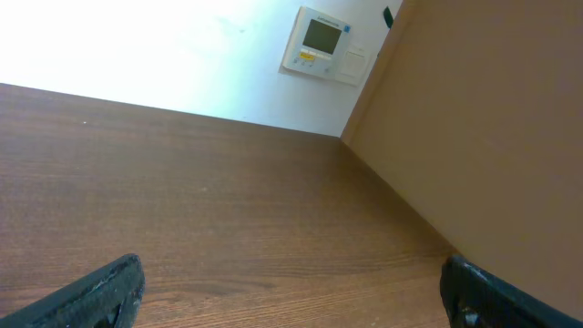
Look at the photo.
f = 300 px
The scene depth at the surface at 463,168 is 530 millimetres.
The surface at 50,91 has a depth from the camera of 494 millimetres.
A string stretched from the surface at 56,229 to the surface at 117,48 would measure 347 millimetres.
The nearer to the camera, of the surface at 117,48 and the surface at 199,104, is the surface at 117,48.
The surface at 199,104 and the surface at 50,91 are 248 millimetres apart.
The surface at 496,87 has a depth from the camera of 494 millimetres.
Comparing the surface at 482,165 with the surface at 56,229, the object at greater depth is the surface at 482,165.
